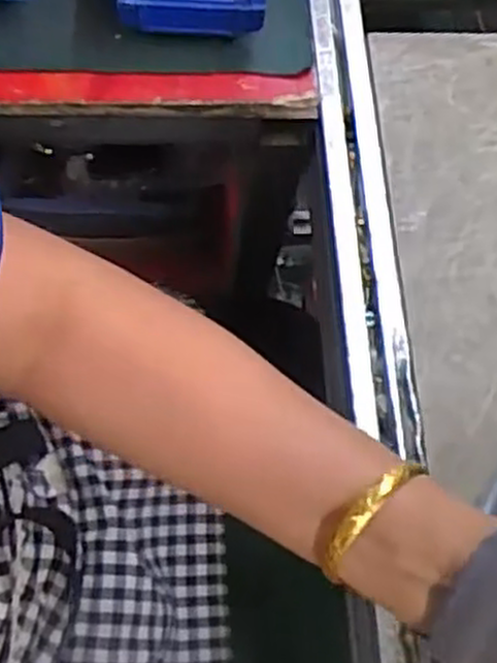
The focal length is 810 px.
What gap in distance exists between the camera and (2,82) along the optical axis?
53.7 centimetres

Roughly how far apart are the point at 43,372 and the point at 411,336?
0.820 ft

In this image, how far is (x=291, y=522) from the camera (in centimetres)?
35.4

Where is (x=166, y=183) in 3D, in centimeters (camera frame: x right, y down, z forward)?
(-8.4, -15.2, 82.0)

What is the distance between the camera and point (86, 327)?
360 mm

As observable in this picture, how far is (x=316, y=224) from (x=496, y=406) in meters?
0.73

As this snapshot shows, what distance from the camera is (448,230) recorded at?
55.2 cm

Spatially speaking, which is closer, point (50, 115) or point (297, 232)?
point (50, 115)

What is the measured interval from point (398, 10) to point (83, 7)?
27.6 centimetres

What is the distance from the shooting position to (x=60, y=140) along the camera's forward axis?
57.8cm

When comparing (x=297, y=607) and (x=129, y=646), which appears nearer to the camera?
(x=129, y=646)

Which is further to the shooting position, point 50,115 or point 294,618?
point 294,618

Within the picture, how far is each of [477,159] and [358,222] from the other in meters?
0.10

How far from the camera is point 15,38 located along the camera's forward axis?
1.818 ft

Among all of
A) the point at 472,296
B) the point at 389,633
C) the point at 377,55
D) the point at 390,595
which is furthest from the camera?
the point at 377,55

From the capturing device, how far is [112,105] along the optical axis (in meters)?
0.54

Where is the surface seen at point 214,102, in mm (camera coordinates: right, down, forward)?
(-23, -158, 548)

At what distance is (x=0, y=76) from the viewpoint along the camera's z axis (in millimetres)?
536

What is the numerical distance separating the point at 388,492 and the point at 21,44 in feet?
1.33

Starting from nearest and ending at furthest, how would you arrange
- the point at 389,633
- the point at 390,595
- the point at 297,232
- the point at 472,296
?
the point at 390,595
the point at 389,633
the point at 472,296
the point at 297,232

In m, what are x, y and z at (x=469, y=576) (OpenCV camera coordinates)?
(0.083, 0.091, 0.316)

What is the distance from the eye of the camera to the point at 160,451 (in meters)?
0.37

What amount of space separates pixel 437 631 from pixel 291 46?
0.40m
